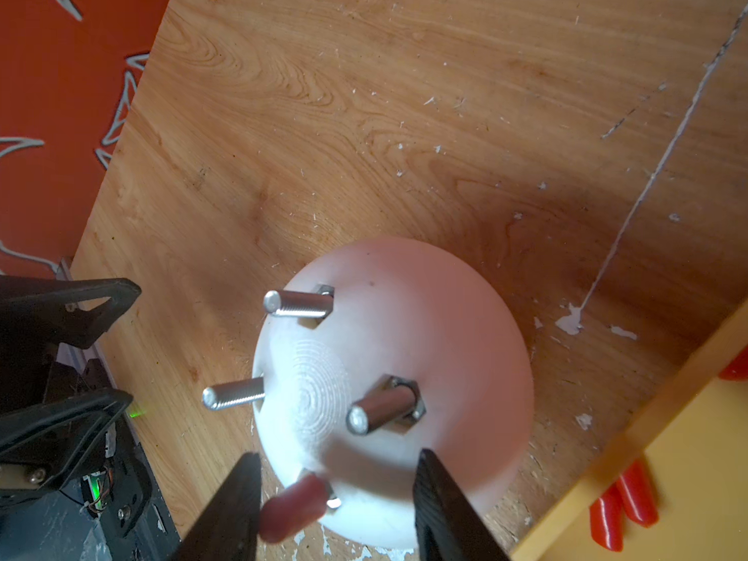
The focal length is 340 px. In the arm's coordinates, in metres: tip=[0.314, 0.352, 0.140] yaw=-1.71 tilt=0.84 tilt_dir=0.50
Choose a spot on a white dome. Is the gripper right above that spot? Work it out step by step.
White dome: pixel (441, 347)
Where the gripper would land: (353, 463)
Error right in the picture ≈ 0.023 m
Error up in the picture ≈ 0.031 m
Picture right, in the arm's axes = (cos(yaw), sin(yaw)) = (cos(-1.71), sin(-1.71)) = (-0.139, -0.990)
Picture up, in the arm's axes = (-sin(yaw), cos(yaw)) = (0.990, -0.139)
Move = error right · picture right + error up · picture up = 0.023 · (-0.139, -0.990) + 0.031 · (0.990, -0.139) = (0.027, -0.027) m
New position = tip + move = (0.314, 0.352) + (0.027, -0.027) = (0.341, 0.325) m
Distance to move = √(0.027² + (-0.027)²) = 0.038 m
Lined up (within 0.02 m)? 0.038 ≥ 0.02, so no
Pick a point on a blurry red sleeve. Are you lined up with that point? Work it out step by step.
Blurry red sleeve: pixel (290, 507)
Where the gripper would land: (353, 463)
Error right in the picture ≈ -0.012 m
Error up in the picture ≈ -0.009 m
Picture right, in the arm's axes = (cos(yaw), sin(yaw)) = (cos(-1.71), sin(-1.71)) = (-0.139, -0.990)
Picture up, in the arm's axes = (-sin(yaw), cos(yaw)) = (0.990, -0.139)
Move = error right · picture right + error up · picture up = -0.012 · (-0.139, -0.990) + (-0.009) · (0.990, -0.139) = (-0.007, 0.013) m
New position = tip + move = (0.314, 0.352) + (-0.007, 0.013) = (0.307, 0.365) m
Distance to move = √((-0.007)² + 0.013²) = 0.015 m
Lined up (within 0.02 m)? 0.015 < 0.02, so yes
